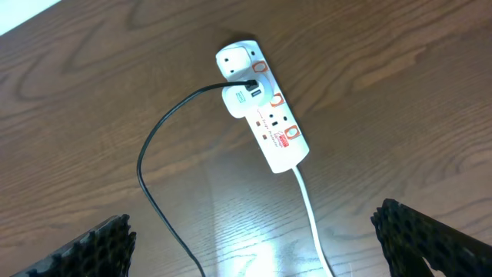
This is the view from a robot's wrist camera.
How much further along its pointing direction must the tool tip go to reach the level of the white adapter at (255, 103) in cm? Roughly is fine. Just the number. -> 26
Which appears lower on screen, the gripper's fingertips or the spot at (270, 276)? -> the spot at (270, 276)
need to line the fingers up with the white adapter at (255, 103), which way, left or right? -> right
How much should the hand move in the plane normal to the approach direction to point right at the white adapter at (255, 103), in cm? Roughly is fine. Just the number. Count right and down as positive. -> 1, 3
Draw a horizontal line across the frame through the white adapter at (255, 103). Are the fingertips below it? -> yes
